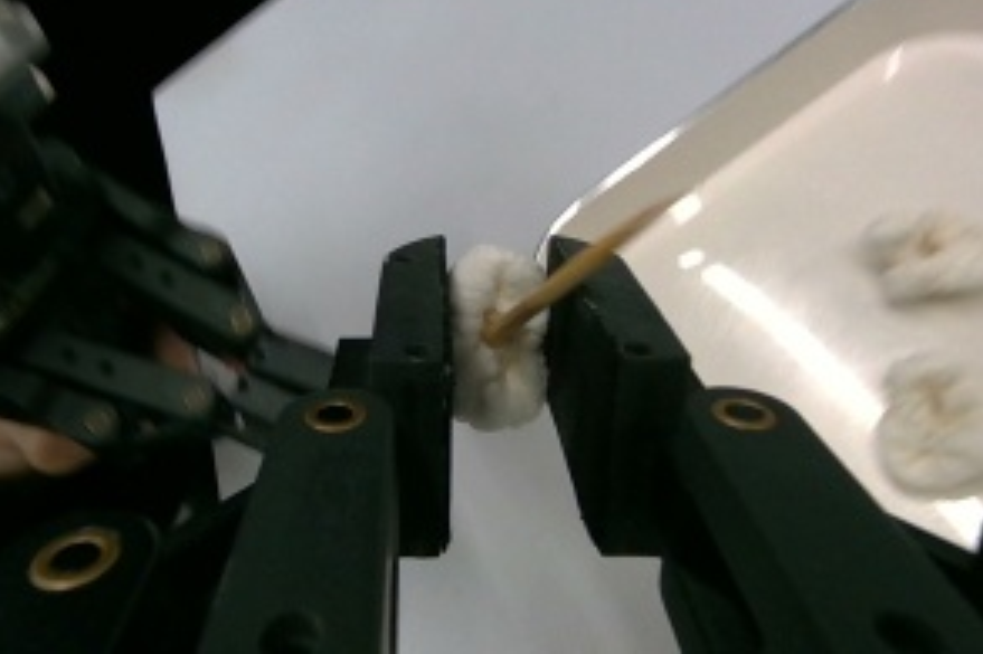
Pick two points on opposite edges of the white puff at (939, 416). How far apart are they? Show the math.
True size ≈ 2.9 cm
Opposite edges: (939, 357), (939, 494)
Apparent size = 494 - 357 = 137 px
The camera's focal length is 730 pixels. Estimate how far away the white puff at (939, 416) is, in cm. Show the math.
Distance = focal length * true size / apparent size = 730 * 2.9 / 137 = 15.5 cm
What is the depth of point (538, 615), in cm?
17.2
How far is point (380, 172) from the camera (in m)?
0.309
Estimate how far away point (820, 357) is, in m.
0.170
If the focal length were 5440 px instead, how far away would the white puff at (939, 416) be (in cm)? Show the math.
Distance = focal length * true size / apparent size = 5440 * 2.9 / 137 = 115.2 cm
